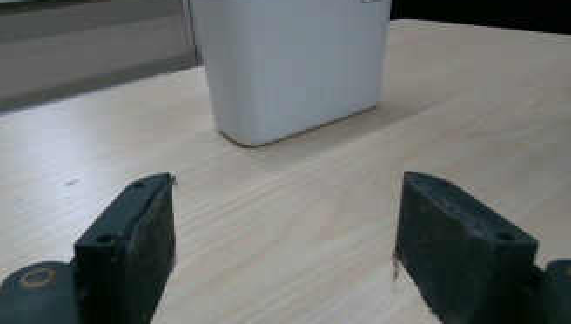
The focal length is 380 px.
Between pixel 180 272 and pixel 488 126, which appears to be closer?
pixel 180 272

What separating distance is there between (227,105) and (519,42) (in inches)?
16.66

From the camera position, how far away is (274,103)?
0.268 metres

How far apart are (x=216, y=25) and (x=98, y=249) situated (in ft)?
0.674

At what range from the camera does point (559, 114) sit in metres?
0.315

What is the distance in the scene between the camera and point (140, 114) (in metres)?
0.352

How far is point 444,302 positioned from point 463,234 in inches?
0.68

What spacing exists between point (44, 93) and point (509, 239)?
1534mm

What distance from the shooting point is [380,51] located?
306 mm

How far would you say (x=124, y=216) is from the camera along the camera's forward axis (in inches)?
2.94

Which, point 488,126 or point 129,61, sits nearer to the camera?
point 488,126

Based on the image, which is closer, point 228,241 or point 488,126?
point 228,241

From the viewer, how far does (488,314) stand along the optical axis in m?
0.072

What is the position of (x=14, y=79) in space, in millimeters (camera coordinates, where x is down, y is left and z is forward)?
(-281, 917, 1212)

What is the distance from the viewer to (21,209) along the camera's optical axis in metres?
0.224

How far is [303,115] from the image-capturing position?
288mm

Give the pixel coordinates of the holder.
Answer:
[293, 51]

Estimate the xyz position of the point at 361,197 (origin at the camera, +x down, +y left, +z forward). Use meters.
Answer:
(0.021, -0.044, 0.225)
